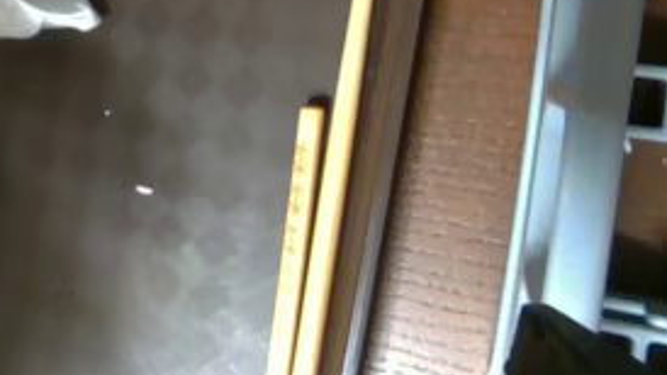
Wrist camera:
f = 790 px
(1) Let me know whether the spot at (643,113) is farther from the camera than 16 inches. Answer yes or no.
Solution: no
(2) From where this photo was taken, how far away is the spot at (135,18)? Give it in inches. Answer in a sentence.
Solution: The distance from the camera to the spot at (135,18) is 10.1 inches.
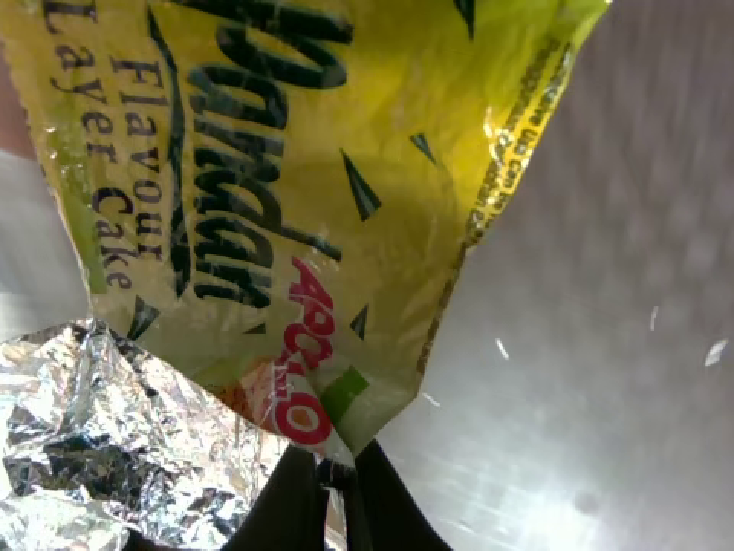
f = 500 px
(3) Let me know whether the spot at (0,106) is farther from the camera than 4 inches. Answer yes or no.
Solution: yes
(4) From where this photo was taken, how far away is the spot at (26,228)? Give it in inches. Answer in a sentence.
Solution: The distance from the camera to the spot at (26,228) is 8.3 inches.
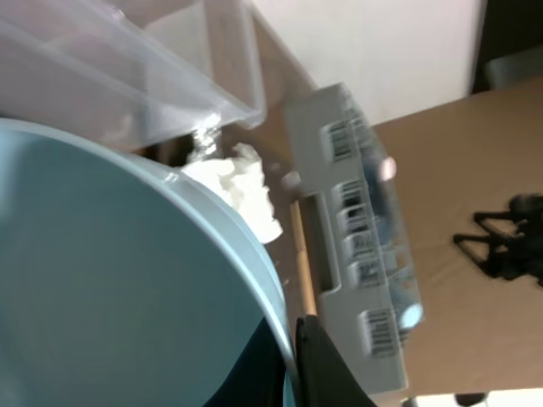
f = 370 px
(5) Let me know whether the spot at (16,334) is farther from the camera than 3.1 inches. Answer yes or no.
Solution: yes
(6) From where this photo was taken, how far away is the spot at (27,102)? Give it in inches. Answer in a sentence.
Solution: The distance from the camera to the spot at (27,102) is 7.1 inches.
